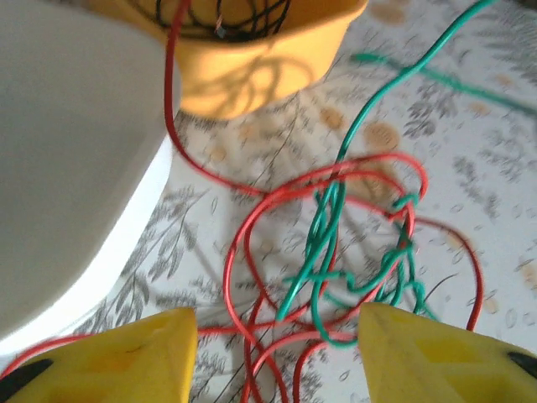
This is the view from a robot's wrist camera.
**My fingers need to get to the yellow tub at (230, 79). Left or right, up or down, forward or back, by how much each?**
0.026 m left, 0.054 m up, 0.128 m forward.

